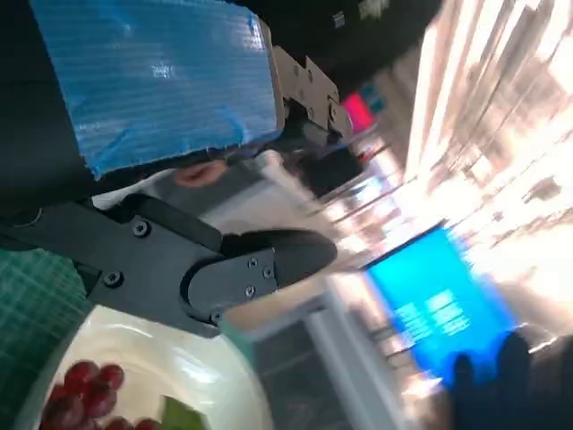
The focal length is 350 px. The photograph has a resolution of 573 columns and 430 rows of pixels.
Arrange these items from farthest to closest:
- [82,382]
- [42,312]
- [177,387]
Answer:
[177,387]
[42,312]
[82,382]

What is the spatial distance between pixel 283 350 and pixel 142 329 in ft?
3.738

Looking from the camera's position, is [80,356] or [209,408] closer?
[80,356]

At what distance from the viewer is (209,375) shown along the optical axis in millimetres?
386

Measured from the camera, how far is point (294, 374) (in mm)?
1338

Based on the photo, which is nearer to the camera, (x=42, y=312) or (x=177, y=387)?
(x=42, y=312)

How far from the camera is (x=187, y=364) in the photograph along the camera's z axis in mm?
373

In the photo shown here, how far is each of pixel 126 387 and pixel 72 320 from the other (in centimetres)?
7.7

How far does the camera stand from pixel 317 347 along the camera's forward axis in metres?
1.347

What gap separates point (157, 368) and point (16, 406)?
0.132 m

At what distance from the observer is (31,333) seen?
262mm

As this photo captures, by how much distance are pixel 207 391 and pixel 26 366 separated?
0.616 feet

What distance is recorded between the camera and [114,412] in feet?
0.947

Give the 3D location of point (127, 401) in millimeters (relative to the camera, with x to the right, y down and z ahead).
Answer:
(-139, 163, 306)

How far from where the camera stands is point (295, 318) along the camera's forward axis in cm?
141.0

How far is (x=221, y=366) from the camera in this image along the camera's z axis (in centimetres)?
39.4

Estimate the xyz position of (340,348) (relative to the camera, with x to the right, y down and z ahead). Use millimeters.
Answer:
(207, 494, 1314)

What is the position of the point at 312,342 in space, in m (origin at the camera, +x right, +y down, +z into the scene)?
(0.107, 0.486, 1.358)

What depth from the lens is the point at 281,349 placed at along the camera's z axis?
1393 mm

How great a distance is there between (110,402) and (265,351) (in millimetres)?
1279

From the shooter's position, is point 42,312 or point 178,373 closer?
point 42,312

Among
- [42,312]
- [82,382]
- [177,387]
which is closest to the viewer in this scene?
[82,382]

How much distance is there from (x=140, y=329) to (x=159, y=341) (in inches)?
1.11
